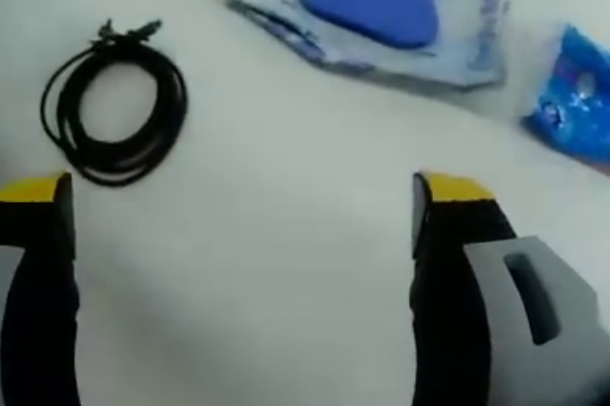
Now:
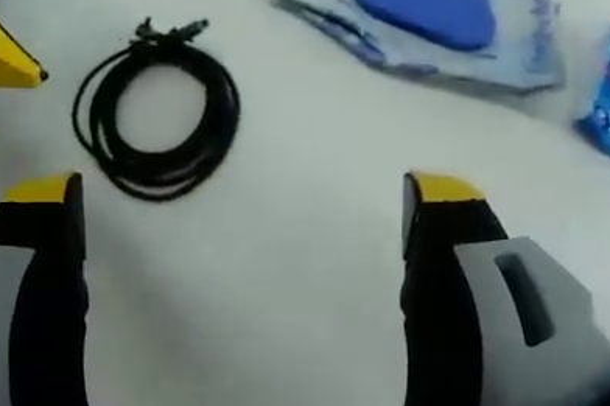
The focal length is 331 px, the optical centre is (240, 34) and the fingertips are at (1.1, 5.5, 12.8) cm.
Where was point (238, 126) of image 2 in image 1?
[186, 118]
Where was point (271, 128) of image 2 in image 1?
[221, 122]
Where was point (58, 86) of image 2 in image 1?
[27, 84]
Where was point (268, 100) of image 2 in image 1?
[218, 96]
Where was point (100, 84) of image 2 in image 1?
[66, 83]
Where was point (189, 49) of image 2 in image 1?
[144, 48]
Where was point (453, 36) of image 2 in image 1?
[395, 35]
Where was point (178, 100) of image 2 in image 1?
[135, 95]
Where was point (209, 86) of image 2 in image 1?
[160, 82]
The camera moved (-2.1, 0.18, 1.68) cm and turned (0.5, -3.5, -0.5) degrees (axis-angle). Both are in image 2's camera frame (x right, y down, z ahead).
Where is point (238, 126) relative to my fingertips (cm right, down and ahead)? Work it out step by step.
Match in image 1: (186, 118)
Lens distortion: too large to triangulate
Estimated depth ≈ 18.9 cm
Right of the camera = (x - centre x) · depth / focal length = (238 - 240) · 18.9 / 331 = -0.1 cm
Down from the camera = (y - centre y) · depth / focal length = (126 - 34) · 18.9 / 331 = 5.3 cm
Offset = (right, down, depth) - fingertips = (-0.1, 5.3, 18.9) - (1.1, 5.5, 12.8) = (-1.2, -0.2, 6.1) cm
Is that point where the fingertips would close? no
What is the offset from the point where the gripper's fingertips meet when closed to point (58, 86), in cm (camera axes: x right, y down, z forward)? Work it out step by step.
Match in image 1: (27, 84)
Lens distortion: too large to triangulate
Estimated depth ≈ 24.9 cm
Right of the camera ≈ -15.5 cm
Down from the camera ≈ 4.4 cm
Offset = (right, down, depth) - fingertips = (-15.5, 4.4, 24.9) - (1.1, 5.5, 12.8) = (-16.6, -1.1, 12.1) cm
Is that point where the fingertips would close? no
